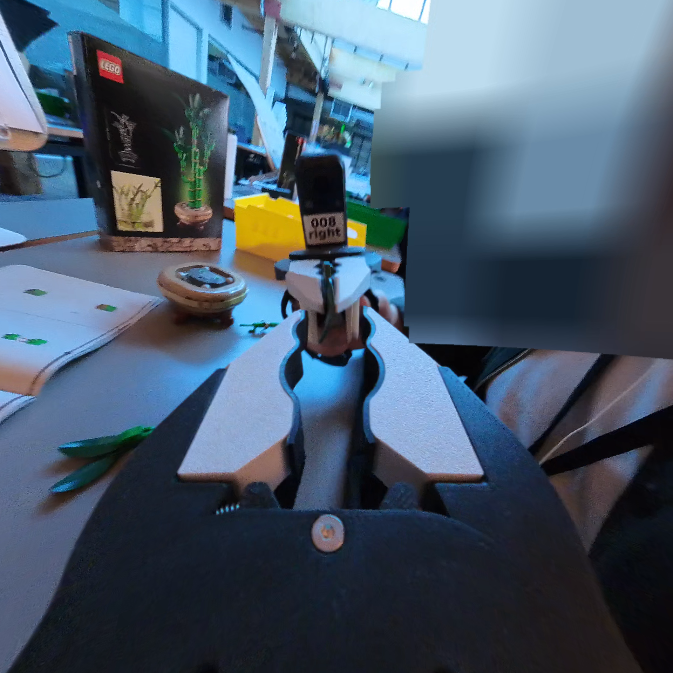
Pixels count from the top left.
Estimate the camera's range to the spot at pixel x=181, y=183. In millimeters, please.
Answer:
480 mm
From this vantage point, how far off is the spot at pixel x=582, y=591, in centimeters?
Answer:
5 cm
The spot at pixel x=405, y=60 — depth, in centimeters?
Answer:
469 cm
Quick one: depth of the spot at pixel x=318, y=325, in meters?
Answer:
0.19 m
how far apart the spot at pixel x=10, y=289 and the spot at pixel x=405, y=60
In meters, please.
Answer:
6.47 m
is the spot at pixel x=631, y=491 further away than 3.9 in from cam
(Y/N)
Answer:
Y
